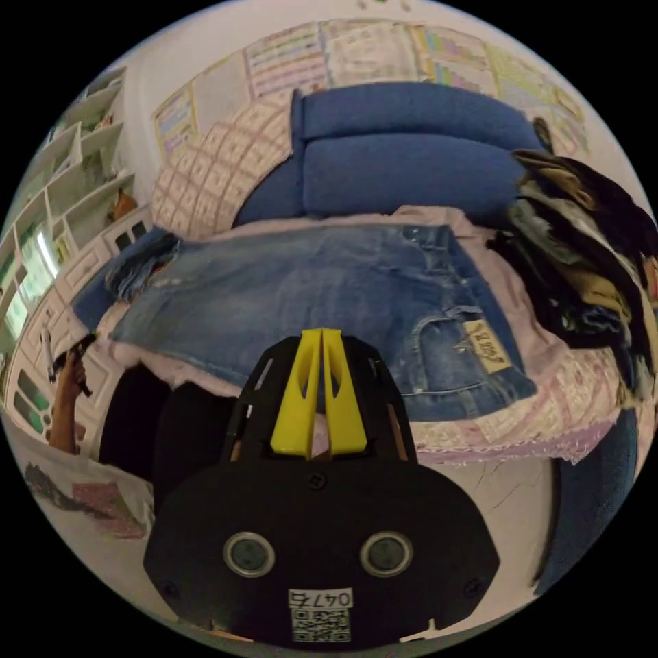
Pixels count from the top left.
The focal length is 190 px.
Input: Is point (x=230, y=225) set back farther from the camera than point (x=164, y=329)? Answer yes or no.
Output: yes
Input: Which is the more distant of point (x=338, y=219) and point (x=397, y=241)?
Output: point (x=338, y=219)
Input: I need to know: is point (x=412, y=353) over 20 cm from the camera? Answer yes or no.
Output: yes
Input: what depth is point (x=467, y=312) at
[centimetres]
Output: approximately 32.2 cm
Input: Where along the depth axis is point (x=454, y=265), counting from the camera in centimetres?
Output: approximately 43.4 cm
